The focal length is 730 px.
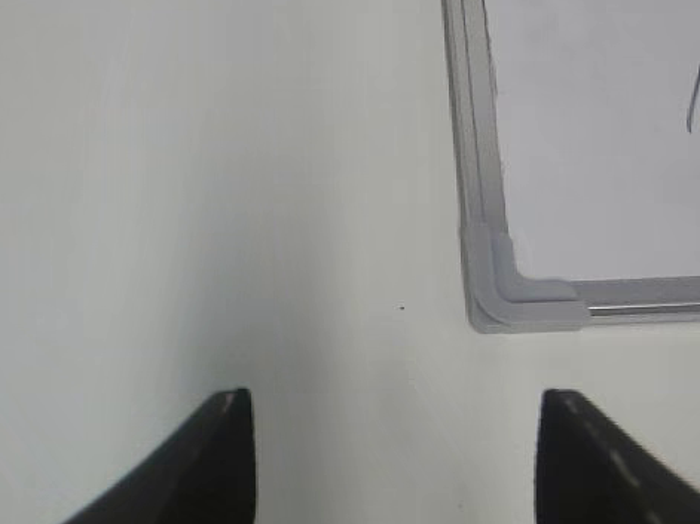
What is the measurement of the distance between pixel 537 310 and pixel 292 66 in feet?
0.56

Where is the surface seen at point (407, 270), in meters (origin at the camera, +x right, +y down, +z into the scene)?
(0.026, 0.004, 0.327)

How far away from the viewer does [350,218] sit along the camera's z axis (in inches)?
13.27

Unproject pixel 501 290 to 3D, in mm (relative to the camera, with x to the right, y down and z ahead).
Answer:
(65, 12, 312)

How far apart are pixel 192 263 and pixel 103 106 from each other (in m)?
0.10

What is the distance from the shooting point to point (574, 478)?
0.10 metres

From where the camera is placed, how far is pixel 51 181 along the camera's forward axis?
1.154 ft

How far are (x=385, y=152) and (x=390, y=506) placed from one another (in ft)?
0.52

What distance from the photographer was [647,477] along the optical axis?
0.288ft

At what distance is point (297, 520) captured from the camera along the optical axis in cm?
29.4

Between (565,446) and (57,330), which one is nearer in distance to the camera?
(565,446)

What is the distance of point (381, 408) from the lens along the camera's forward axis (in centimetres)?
30.7

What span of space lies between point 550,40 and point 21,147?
10.31 inches

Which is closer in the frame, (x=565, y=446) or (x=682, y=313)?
(x=565, y=446)

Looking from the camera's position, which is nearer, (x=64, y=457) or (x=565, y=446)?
(x=565, y=446)

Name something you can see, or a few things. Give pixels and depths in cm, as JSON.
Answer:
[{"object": "table", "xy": [162, 158], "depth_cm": 35.3}]

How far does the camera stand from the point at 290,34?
372mm

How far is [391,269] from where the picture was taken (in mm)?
328
